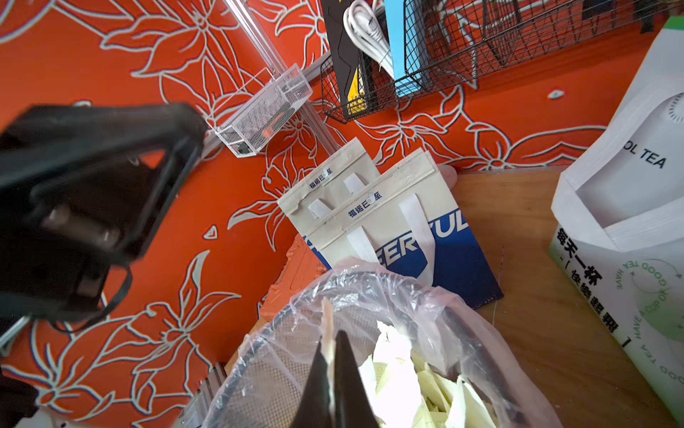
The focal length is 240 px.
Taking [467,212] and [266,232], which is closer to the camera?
[467,212]

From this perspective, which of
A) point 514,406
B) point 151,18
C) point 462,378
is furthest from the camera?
point 151,18

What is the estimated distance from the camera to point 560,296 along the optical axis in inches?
13.37

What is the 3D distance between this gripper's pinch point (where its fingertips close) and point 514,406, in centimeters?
9.1

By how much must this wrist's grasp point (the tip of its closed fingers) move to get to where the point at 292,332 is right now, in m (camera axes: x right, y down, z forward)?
(-0.043, 0.064, 0.142)

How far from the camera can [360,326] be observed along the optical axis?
248mm

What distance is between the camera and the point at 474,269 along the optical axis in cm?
35.0

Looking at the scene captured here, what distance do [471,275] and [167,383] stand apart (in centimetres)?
77.6

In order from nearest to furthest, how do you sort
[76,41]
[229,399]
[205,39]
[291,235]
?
[229,399] → [76,41] → [205,39] → [291,235]

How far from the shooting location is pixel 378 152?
2.613 ft

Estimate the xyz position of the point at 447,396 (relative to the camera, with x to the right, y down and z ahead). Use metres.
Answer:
(0.101, 0.156, 0.213)

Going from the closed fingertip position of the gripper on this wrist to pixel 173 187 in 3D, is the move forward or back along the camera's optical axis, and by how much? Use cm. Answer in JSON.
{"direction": "forward", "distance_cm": 2.7}

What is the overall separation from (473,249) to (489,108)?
1.075 feet

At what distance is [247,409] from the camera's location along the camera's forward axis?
218 mm

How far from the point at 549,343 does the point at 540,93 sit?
0.391 metres

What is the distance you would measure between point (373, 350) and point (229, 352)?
2.103ft

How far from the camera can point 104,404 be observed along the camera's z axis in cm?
55.4

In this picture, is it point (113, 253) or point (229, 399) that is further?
point (229, 399)

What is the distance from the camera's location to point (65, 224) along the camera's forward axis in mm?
107

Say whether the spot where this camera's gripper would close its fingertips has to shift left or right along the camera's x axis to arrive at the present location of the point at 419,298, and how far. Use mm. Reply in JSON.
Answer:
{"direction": "right", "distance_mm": 60}

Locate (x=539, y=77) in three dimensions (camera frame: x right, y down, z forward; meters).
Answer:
(0.360, -0.214, 0.419)

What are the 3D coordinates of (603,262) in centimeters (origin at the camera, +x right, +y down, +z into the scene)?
(29.4, 5.5, 26.2)

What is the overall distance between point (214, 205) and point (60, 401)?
490 millimetres

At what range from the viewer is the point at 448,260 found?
0.342 m

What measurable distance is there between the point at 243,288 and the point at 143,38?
2.154ft

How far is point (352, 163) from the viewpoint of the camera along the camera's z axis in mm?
452

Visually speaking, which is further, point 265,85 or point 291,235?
point 291,235
